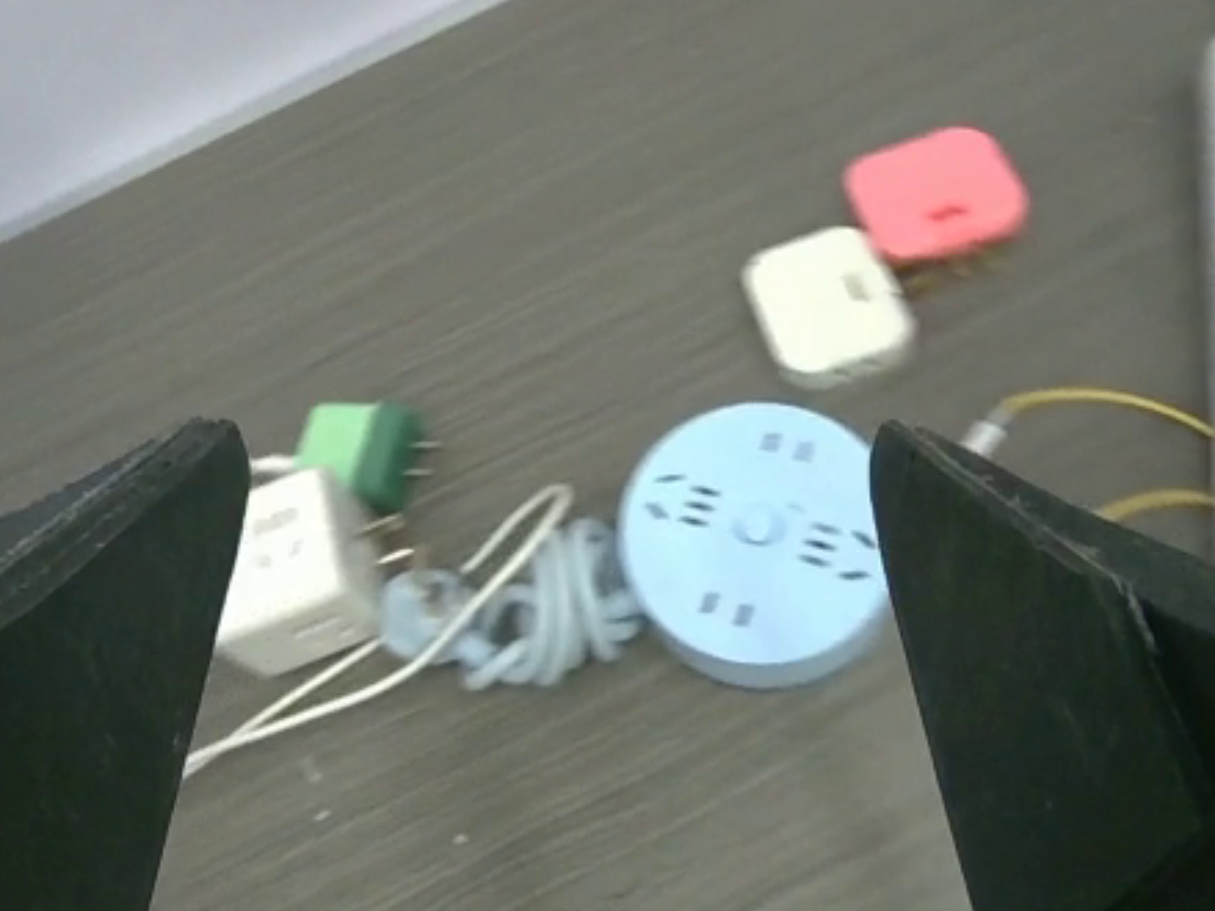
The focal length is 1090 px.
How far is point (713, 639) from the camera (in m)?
0.366
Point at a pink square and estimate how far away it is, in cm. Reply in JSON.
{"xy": [937, 189], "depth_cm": 46.2}
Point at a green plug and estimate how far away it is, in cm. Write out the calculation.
Position in the image: (363, 454)
Endpoints: (305, 419), (419, 476)
Size in pixels = sqrt((419 - 305)**2 + (476 - 419)**2) = 127 px
Actual size ~ 5.5 cm
Distance = focal length * actual size / size in pixels = 1090 * 5.5 / 127 = 47.2 cm
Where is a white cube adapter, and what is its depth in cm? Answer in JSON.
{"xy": [291, 572], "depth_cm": 39.3}
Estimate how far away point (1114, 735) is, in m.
0.084
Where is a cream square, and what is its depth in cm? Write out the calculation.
Position in the image: (829, 302)
Endpoints: (801, 239), (859, 377)
Size in pixels = sqrt((859 - 801)**2 + (377 - 239)**2) = 150 px
Actual size ~ 6.5 cm
Distance = focal length * actual size / size in pixels = 1090 * 6.5 / 150 = 47.2 cm
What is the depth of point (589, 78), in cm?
57.6
